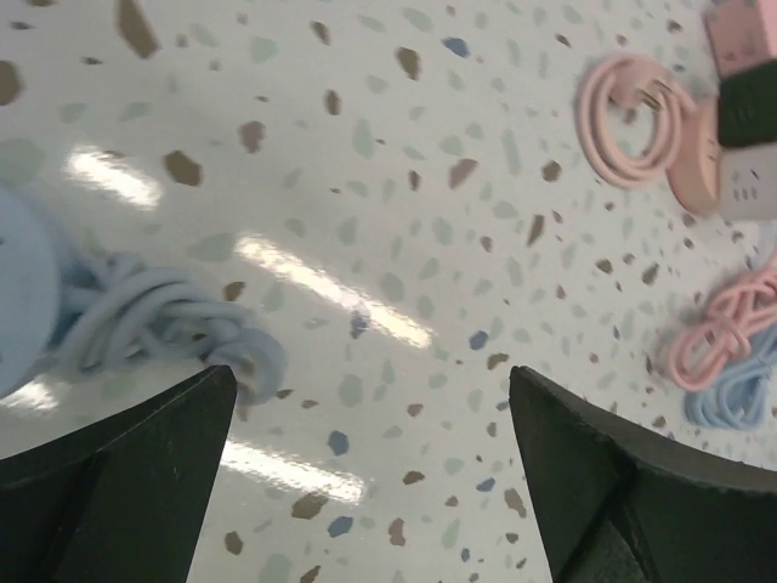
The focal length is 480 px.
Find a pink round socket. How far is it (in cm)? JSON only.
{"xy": [692, 175], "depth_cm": 39.0}
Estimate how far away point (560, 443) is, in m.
0.104
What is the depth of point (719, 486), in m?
0.060
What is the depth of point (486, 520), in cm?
33.4
